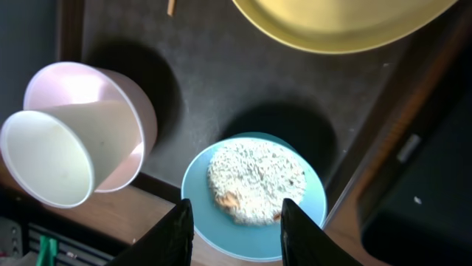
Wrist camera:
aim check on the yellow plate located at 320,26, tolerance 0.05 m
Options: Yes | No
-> No
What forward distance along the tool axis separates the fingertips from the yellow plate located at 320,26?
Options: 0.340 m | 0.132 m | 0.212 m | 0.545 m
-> 0.132 m
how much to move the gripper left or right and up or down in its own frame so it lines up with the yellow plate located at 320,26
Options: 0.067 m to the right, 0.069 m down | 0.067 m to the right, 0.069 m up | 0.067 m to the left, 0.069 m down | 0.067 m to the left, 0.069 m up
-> 0.067 m to the right, 0.069 m up
